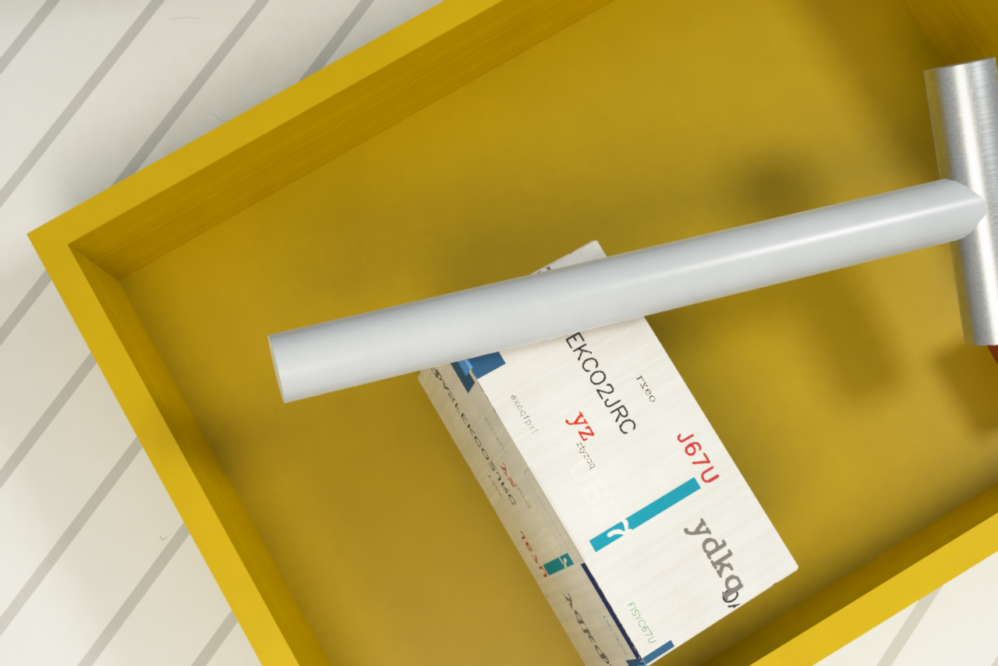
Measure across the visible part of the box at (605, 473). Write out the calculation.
True size ≈ 12.1 cm
Edges: (528, 344), (700, 631)
Size in the image = sqrt((700 - 528)^2 + (631 - 344)^2) = 335 px
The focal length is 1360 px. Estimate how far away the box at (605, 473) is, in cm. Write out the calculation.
Distance from the camera = focal length * true size / size in the image = 1360 * 12.1 / 335 = 49.1 cm
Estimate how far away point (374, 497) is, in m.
0.59
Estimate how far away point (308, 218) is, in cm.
61.6
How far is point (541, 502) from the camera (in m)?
0.50
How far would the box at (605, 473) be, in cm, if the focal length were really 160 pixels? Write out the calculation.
Distance from the camera = focal length * true size / size in the image = 160 * 12.1 / 335 = 5.8 cm
